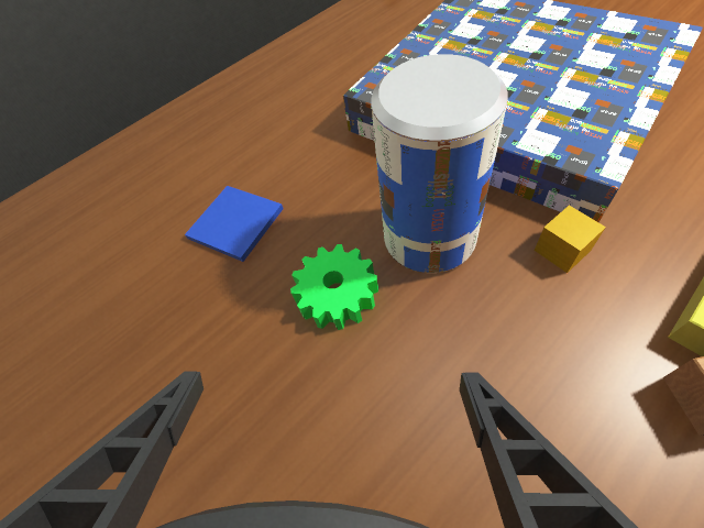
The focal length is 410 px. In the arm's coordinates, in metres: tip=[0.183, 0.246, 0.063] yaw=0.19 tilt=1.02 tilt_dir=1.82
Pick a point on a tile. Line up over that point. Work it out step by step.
Tile: pixel (234, 222)
Going straight down, the gripper lands at: (361, 438)
Error right in the image ≈ -0.099 m
Error up in the image ≈ 0.161 m
Image right, in the arm's axes = (cos(yaw), sin(yaw)) = (cos(0.19), sin(0.19)) = (0.982, 0.189)
Image up, in the arm's axes = (-sin(yaw), cos(yaw)) = (-0.189, 0.982)
Move = error right · image right + error up · image up = -0.099 · (0.982, 0.189) + 0.161 · (-0.189, 0.982) = (-0.128, 0.139) m
New position = tip + move = (0.183, 0.246) + (-0.128, 0.139) = (0.055, 0.385) m
Distance to move = √((-0.128)² + 0.139²) = 0.189 m
Lined up already (within 0.02 m)? 0.189 ≥ 0.02, so no
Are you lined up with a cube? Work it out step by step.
Cube: pixel (569, 238)
Going straight down, the gripper lands at: (361, 438)
Error right in the image ≈ 0.133 m
Error up in the image ≈ 0.110 m
Image right, in the arm's axes = (cos(yaw), sin(yaw)) = (cos(0.19), sin(0.19)) = (0.982, 0.189)
Image up, in the arm's axes = (-sin(yaw), cos(yaw)) = (-0.189, 0.982)
Move = error right · image right + error up · image up = 0.133 · (0.982, 0.189) + 0.110 · (-0.189, 0.982) = (0.110, 0.133) m
New position = tip + move = (0.183, 0.246) + (0.110, 0.133) = (0.293, 0.379) m
Distance to move = √(0.110² + 0.133²) = 0.173 m
Lined up (within 0.02 m)? 0.173 ≥ 0.02, so no
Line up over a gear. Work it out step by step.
Gear: pixel (340, 298)
Going straight down, the gripper lands at: (361, 438)
Error right in the image ≈ -0.012 m
Error up in the image ≈ 0.081 m
Image right, in the arm's axes = (cos(yaw), sin(yaw)) = (cos(0.19), sin(0.19)) = (0.982, 0.189)
Image up, in the arm's axes = (-sin(yaw), cos(yaw)) = (-0.189, 0.982)
Move = error right · image right + error up · image up = -0.012 · (0.982, 0.189) + 0.081 · (-0.189, 0.982) = (-0.027, 0.077) m
New position = tip + move = (0.183, 0.246) + (-0.027, 0.077) = (0.156, 0.323) m
Distance to move = √((-0.027)² + 0.077²) = 0.082 m
Lined up already (within 0.02 m)? 0.082 ≥ 0.02, so no
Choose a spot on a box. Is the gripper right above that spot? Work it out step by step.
Box: pixel (556, 89)
Going straight down, the gripper lands at: (361, 438)
Error right in the image ≈ 0.156 m
Error up in the image ≈ 0.241 m
Image right, in the arm's axes = (cos(yaw), sin(yaw)) = (cos(0.19), sin(0.19)) = (0.982, 0.189)
Image up, in the arm's axes = (-sin(yaw), cos(yaw)) = (-0.189, 0.982)
Move = error right · image right + error up · image up = 0.156 · (0.982, 0.189) + 0.241 · (-0.189, 0.982) = (0.108, 0.266) m
New position = tip + move = (0.183, 0.246) + (0.108, 0.266) = (0.291, 0.512) m
Distance to move = √(0.108² + 0.266²) = 0.287 m
Lined up (within 0.02 m)? 0.287 ≥ 0.02, so no
